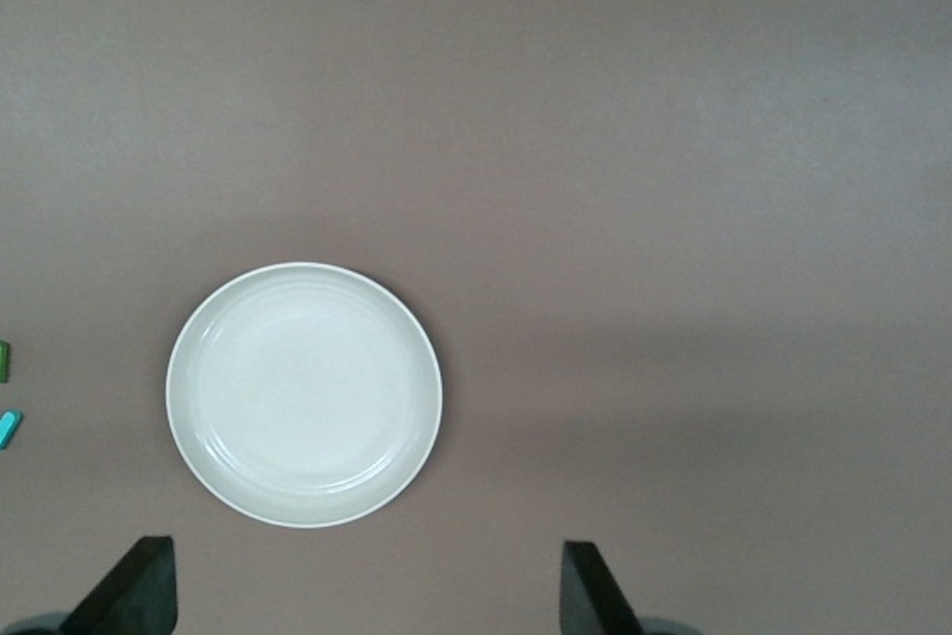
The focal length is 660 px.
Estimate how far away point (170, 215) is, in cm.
47.2
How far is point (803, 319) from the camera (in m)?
0.491
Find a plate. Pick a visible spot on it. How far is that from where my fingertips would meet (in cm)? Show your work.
Where the fingertips would meet: at (374, 556), depth ~ 16.4 cm
Plate: at (305, 386), depth ~ 49.1 cm
Ahead = object depth - fingertip depth = 49.1 - 16.4 = 32.7 cm
Right of the fingertips ~ -7.3 cm
Down from the fingertips ~ -0.8 cm
Straight-line distance = sqrt(ahead**2 + right**2 + down**2) = sqrt(32.7**2 + (-7.3)**2 + (-0.8)**2) = 33.5 cm
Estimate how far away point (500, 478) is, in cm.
50.7
